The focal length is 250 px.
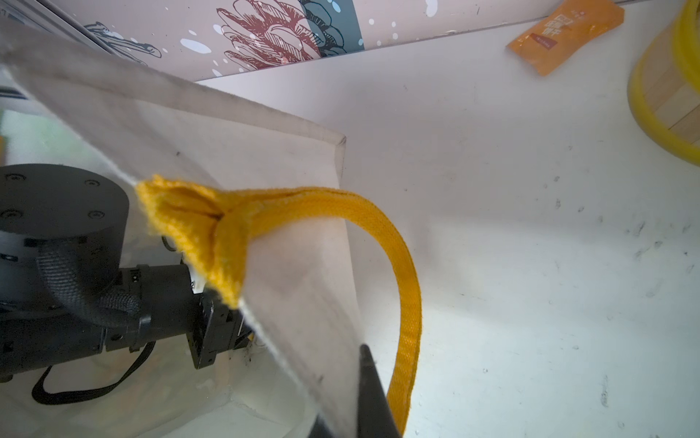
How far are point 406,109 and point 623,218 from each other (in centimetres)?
24.8

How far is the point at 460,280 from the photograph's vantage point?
0.256 m

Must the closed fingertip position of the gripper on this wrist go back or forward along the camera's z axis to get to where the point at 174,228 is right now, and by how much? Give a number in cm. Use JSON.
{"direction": "back", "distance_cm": 3.6}

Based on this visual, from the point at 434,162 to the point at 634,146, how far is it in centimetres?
18.1

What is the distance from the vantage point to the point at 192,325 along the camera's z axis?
0.207m

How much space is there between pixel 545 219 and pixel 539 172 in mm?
48

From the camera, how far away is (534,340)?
8.70 inches

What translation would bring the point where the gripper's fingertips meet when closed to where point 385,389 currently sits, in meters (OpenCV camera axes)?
(0.036, 0.115, 0.158)

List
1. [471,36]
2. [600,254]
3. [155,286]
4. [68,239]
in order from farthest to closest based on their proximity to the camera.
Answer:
[471,36] > [600,254] > [155,286] > [68,239]

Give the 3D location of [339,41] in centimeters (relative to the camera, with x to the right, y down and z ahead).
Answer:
(-2.0, -29.6, 44.4)

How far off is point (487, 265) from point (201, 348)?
27.9 centimetres

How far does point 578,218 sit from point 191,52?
74.5 centimetres

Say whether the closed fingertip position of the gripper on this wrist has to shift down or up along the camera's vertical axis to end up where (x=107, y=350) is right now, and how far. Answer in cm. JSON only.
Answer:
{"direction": "down", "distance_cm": 3.6}

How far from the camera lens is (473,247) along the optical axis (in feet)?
0.852

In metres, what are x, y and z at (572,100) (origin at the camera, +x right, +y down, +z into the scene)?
(0.239, -0.116, 0.263)

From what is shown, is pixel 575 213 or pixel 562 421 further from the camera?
pixel 575 213

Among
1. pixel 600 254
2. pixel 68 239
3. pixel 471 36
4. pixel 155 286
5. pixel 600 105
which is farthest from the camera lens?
pixel 471 36

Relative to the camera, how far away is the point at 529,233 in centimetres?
24.5

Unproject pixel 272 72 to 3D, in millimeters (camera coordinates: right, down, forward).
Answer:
(-148, -256, 466)

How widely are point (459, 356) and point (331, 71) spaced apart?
41.3 cm

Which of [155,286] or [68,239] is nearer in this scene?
[68,239]

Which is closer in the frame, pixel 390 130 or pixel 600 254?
pixel 600 254

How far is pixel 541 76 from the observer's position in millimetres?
282

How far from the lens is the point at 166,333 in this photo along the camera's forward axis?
190 mm

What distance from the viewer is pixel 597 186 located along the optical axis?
235mm

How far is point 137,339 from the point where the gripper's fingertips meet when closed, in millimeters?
179

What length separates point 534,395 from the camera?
0.693ft
